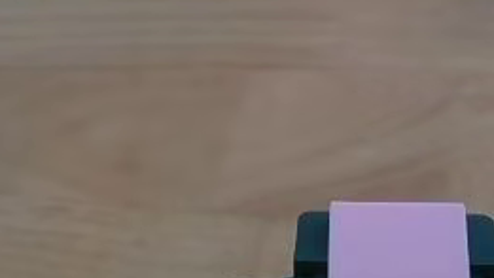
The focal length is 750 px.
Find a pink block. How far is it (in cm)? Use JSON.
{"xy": [398, 256], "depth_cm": 15.2}
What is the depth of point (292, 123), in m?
0.336
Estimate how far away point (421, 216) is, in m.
0.158
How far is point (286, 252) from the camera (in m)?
0.298
